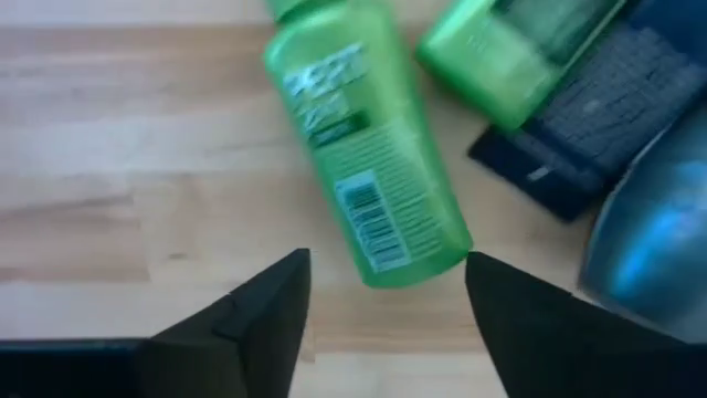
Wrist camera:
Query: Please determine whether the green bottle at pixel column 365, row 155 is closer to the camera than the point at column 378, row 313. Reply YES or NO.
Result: YES
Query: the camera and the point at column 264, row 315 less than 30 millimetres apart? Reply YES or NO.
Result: NO
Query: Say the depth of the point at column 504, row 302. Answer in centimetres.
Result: ~8.4 centimetres
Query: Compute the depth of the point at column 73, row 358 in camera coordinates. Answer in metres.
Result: ~0.035 metres
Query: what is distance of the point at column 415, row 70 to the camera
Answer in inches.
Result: ~4.5 inches
